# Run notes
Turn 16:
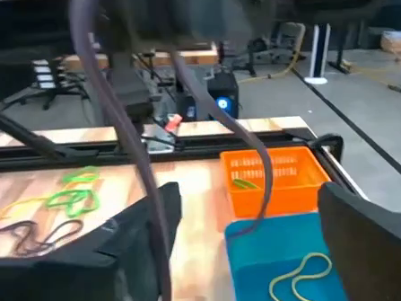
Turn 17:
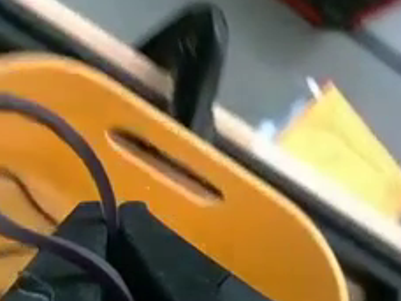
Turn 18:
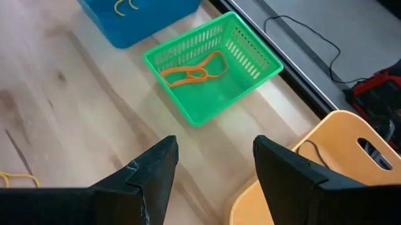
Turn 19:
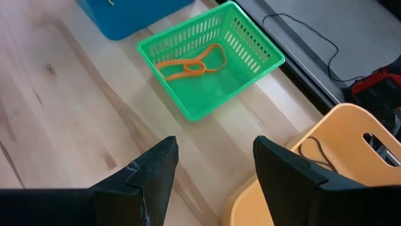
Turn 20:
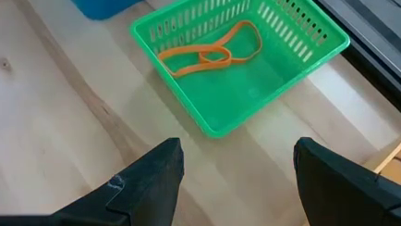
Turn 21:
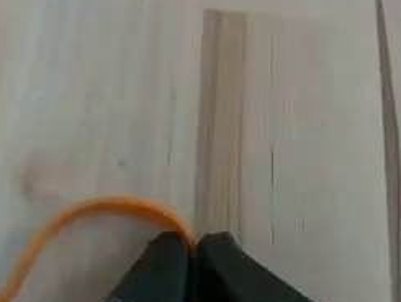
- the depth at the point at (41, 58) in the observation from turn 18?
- 0.28 m.
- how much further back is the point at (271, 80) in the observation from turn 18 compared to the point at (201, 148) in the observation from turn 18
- 0.06 m.
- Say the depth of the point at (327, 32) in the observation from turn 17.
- 1.63 m.
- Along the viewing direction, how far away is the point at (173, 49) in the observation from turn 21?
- 0.11 m.
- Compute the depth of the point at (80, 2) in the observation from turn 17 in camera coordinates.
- 1.24 m.
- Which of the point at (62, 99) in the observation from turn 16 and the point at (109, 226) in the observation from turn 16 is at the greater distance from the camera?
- The point at (62, 99) in the observation from turn 16.
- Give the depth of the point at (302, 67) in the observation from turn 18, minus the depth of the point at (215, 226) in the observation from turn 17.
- 1.22 m.
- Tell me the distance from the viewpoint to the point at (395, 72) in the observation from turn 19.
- 1.06 m.
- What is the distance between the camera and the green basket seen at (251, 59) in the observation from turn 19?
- 0.30 m.
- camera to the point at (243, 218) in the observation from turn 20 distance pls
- 0.24 m.
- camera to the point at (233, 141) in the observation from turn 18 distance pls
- 0.28 m.
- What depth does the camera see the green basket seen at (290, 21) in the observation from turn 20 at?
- 0.28 m.
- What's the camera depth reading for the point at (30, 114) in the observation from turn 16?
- 3.06 m.
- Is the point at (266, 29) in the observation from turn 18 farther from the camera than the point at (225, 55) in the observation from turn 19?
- Yes.
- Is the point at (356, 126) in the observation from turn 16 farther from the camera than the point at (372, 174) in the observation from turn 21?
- Yes.
